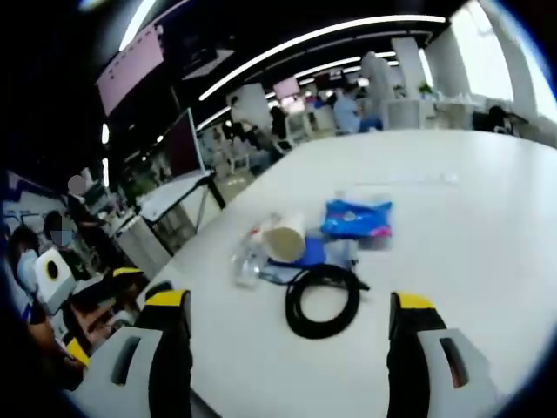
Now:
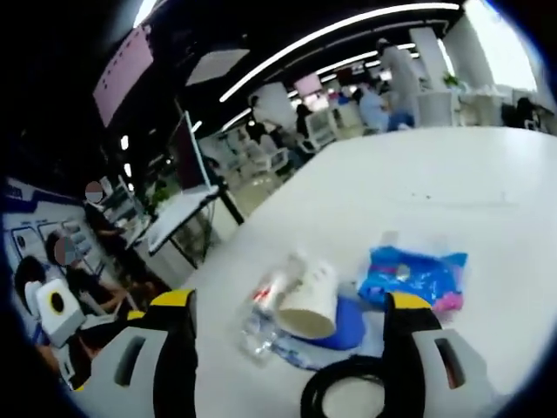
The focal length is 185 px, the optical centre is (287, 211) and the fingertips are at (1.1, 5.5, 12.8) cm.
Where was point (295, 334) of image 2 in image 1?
[276, 260]
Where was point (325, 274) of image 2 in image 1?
[297, 216]
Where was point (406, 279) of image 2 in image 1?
[352, 220]
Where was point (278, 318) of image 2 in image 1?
[264, 245]
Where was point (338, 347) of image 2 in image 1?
[308, 265]
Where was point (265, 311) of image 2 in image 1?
[252, 249]
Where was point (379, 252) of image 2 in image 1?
[332, 204]
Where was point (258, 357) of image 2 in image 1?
[249, 284]
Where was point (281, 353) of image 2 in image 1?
[266, 276]
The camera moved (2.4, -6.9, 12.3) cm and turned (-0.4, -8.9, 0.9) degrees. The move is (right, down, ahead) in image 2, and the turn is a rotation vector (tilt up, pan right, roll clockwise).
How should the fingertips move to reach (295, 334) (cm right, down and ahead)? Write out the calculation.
Match in image 1: (276, 260)
Lens distortion: too large to triangulate
Estimated depth ≈ 19.1 cm
Right of the camera ≈ 1.0 cm
Down from the camera ≈ 15.1 cm
Offset = (right, down, depth) - fingertips = (1.0, 15.1, 19.1) - (1.1, 5.5, 12.8) = (-0.1, 9.6, 6.3) cm
Between the fingers? no
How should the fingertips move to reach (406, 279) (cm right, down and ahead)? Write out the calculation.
Match in image 1: (352, 220)
Lens distortion: too large to triangulate
Estimated depth ≈ 17.2 cm
Right of the camera ≈ 14.0 cm
Down from the camera ≈ 7.9 cm
Offset = (right, down, depth) - fingertips = (14.0, 7.9, 17.2) - (1.1, 5.5, 12.8) = (12.9, 2.4, 4.4) cm
Between the fingers? no
